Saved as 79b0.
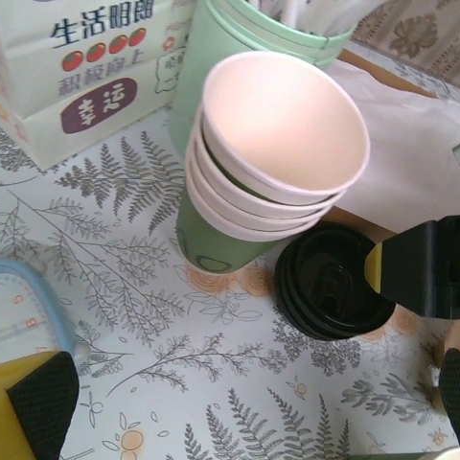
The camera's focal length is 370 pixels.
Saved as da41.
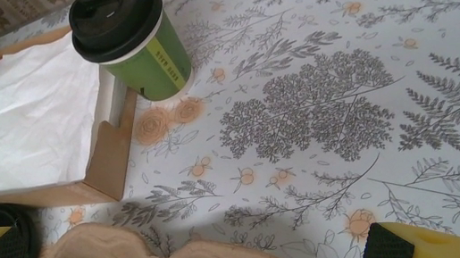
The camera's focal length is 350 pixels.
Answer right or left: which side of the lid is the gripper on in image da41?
Right

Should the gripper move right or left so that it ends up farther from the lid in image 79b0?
Left

